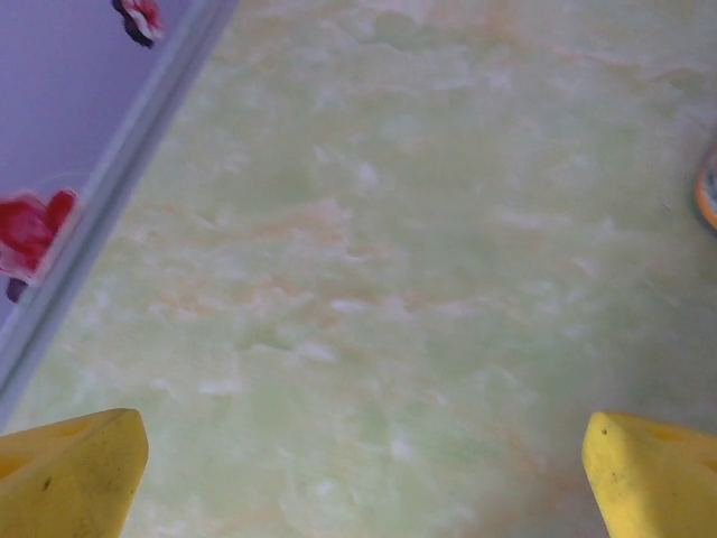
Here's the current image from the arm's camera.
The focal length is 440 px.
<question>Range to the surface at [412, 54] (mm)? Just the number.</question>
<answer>251</answer>
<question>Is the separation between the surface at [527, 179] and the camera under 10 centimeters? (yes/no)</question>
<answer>No.</answer>
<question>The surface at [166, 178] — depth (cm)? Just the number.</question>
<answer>25.5</answer>
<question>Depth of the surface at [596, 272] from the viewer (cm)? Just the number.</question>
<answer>19.0</answer>
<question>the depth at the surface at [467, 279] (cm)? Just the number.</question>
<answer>19.9</answer>
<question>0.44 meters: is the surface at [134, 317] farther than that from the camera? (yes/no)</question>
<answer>No.</answer>
